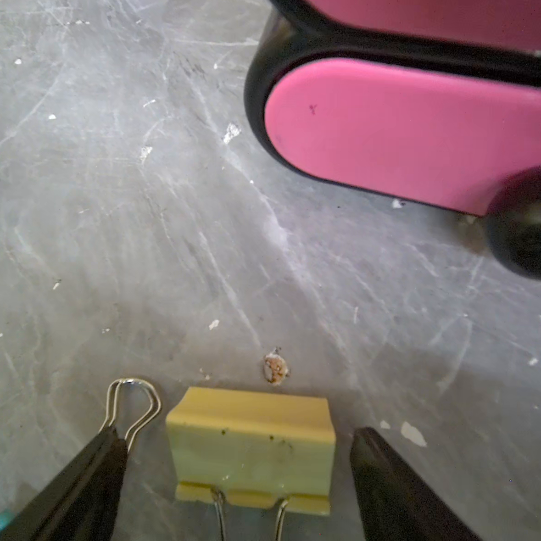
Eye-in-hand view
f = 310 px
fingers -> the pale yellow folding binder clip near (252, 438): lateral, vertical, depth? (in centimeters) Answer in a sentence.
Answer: To touch the pale yellow folding binder clip near (252, 438), the robot must shift its gripper 0.5cm to the right, 0.6cm up and 0.2cm back.
